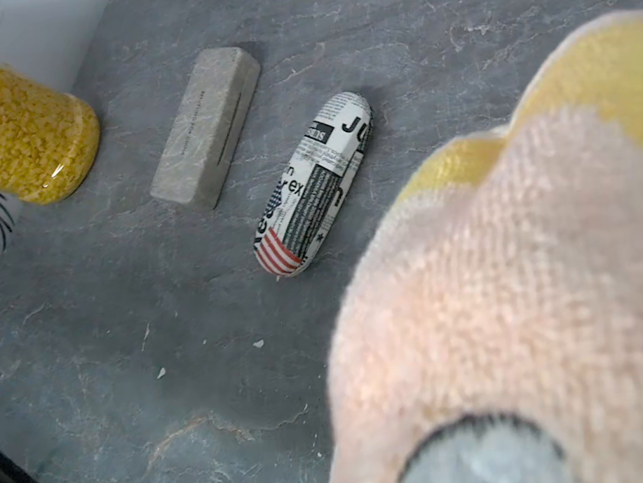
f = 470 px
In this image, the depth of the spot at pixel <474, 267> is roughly 0.065 m.
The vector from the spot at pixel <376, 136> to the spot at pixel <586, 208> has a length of 0.367 m.
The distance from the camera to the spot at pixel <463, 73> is 0.377 m.
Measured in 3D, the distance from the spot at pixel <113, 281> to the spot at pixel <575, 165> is 0.581 m.
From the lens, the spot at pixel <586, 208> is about 0.059 m away.
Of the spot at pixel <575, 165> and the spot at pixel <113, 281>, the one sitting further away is the spot at pixel <113, 281>.
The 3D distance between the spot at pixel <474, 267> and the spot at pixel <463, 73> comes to 0.355 m.
